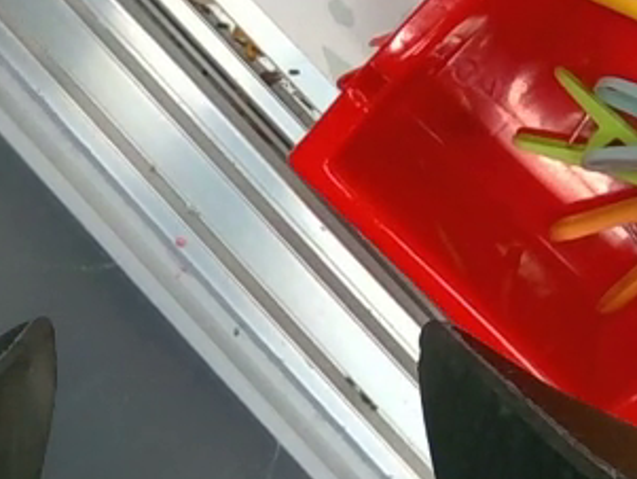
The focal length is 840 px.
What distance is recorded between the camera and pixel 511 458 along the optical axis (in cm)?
9.9

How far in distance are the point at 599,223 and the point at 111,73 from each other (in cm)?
19.6

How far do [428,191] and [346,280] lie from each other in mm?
80

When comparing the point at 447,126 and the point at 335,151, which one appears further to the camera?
the point at 447,126

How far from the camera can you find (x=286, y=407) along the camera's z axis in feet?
1.172

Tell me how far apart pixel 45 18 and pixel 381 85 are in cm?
18.3

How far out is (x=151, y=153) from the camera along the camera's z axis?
34.2cm

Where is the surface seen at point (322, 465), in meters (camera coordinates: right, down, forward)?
(0.001, 0.097, 0.360)

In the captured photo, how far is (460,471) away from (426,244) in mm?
119

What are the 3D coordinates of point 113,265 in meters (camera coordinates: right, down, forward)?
(-0.092, 0.012, 0.365)

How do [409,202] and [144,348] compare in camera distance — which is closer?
[409,202]

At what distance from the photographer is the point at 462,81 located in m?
0.284

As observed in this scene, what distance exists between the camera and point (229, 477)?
0.379 m

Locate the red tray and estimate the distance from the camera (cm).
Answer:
[481,202], 28.5 cm

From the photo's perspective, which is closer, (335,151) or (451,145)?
(335,151)

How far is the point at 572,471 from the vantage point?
0.083m

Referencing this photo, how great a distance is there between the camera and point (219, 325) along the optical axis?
35.6 centimetres

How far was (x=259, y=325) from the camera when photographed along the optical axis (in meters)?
0.350
